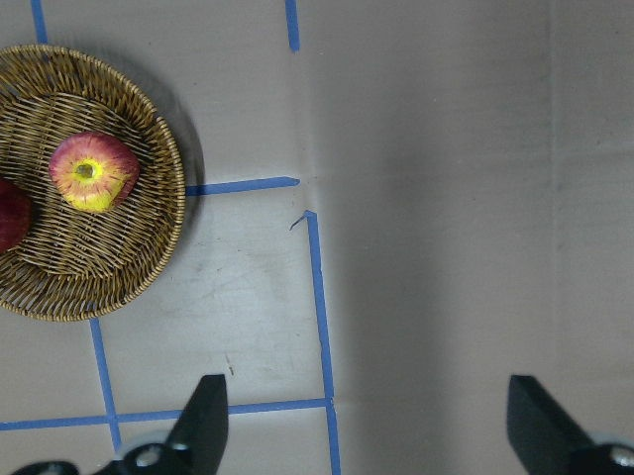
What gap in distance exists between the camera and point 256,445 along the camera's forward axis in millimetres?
500

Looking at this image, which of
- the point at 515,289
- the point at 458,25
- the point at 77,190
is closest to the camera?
the point at 77,190

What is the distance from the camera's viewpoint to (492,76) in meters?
0.433

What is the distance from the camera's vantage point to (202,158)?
1.480 feet

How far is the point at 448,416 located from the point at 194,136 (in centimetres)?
39.0

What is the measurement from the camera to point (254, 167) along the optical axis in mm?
451

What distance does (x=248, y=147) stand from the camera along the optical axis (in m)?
0.448

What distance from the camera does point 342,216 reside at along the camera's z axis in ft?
1.499

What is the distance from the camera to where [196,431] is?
11.6cm

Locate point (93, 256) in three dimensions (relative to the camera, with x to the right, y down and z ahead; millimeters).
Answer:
(-228, 18, 462)

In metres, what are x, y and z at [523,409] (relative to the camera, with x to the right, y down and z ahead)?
(0.059, 0.050, 0.134)

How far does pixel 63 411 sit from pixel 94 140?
30.8 centimetres

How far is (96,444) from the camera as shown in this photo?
0.504 meters

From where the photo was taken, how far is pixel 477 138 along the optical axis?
44.2 cm

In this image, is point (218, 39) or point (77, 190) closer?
point (77, 190)

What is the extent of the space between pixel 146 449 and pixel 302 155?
369 mm

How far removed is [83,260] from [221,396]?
385mm

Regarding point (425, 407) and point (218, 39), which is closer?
point (218, 39)

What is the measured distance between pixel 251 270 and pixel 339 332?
11.1 centimetres

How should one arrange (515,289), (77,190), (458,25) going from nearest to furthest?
(77,190), (458,25), (515,289)

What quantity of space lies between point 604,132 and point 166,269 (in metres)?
0.451

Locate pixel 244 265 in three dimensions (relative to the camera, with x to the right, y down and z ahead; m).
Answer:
(-0.077, 0.027, 0.468)

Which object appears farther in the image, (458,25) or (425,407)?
(425,407)
